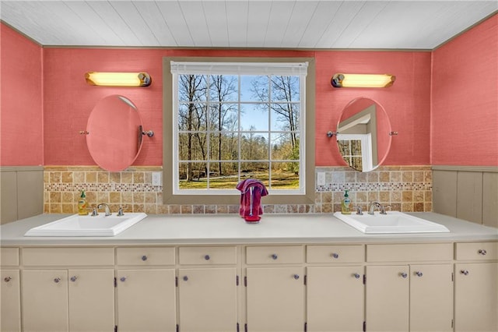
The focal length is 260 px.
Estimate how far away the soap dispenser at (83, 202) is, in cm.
230.3
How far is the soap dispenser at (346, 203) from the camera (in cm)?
233.4
